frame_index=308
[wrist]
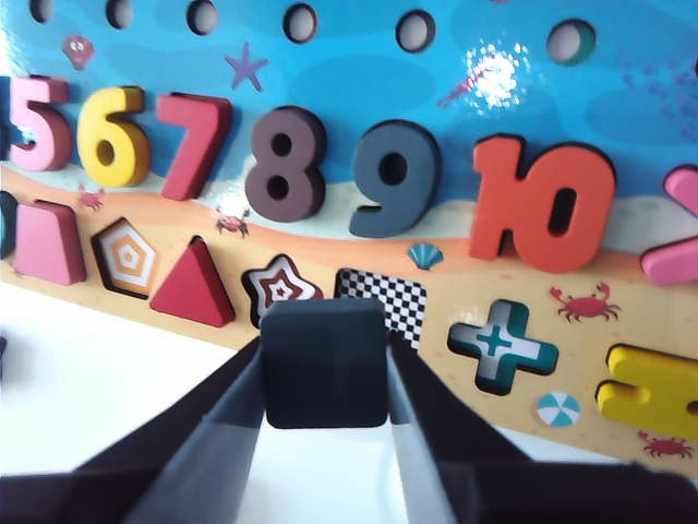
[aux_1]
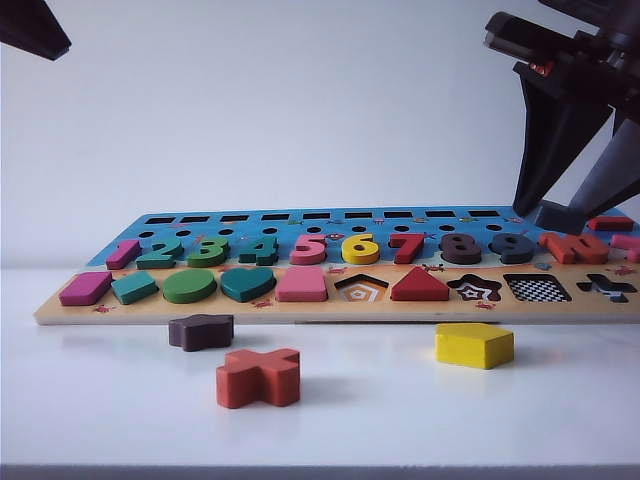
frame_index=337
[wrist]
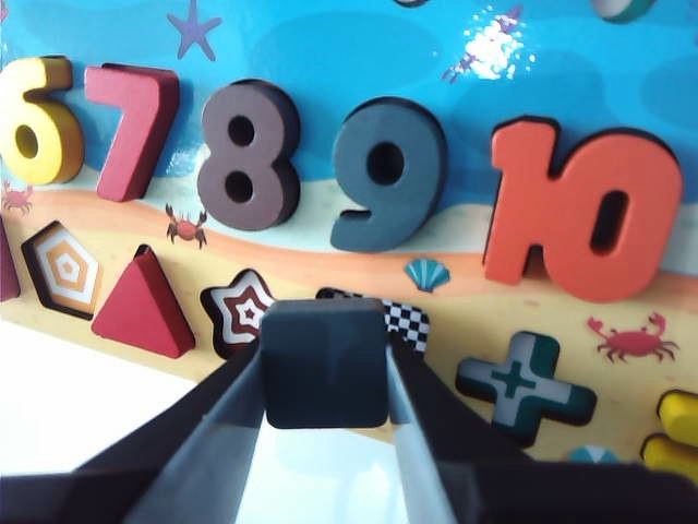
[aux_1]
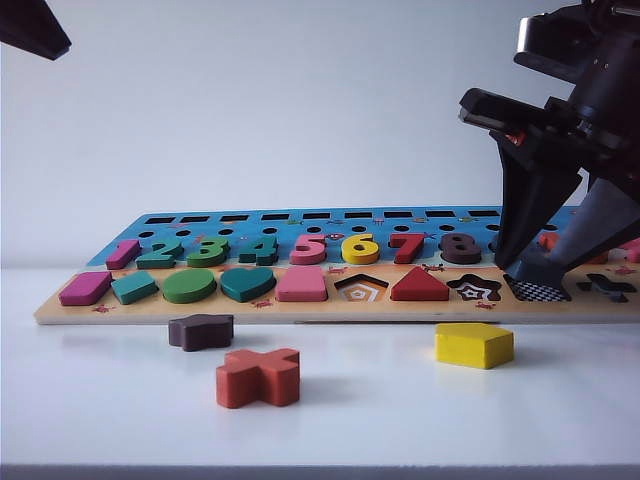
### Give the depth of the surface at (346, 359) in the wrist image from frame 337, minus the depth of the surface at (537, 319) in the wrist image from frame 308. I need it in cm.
-3.7 centimeters.

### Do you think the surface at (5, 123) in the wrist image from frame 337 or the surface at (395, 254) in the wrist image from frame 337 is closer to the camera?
The surface at (395, 254) in the wrist image from frame 337.

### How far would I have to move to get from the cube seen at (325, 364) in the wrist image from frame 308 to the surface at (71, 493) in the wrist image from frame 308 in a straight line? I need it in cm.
Around 7.3 centimeters.

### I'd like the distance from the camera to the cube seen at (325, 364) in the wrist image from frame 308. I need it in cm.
Around 12.8 centimeters.

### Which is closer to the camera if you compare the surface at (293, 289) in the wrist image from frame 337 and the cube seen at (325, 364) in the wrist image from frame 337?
The cube seen at (325, 364) in the wrist image from frame 337.

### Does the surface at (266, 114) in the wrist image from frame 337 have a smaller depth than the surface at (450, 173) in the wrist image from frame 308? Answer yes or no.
Yes.

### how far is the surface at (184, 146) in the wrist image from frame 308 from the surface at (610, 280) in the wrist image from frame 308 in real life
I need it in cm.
Around 15.0 centimeters.

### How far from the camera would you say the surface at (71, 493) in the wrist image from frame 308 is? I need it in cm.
Around 6.0 centimeters.

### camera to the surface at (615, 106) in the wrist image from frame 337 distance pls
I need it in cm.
Around 10.8 centimeters.

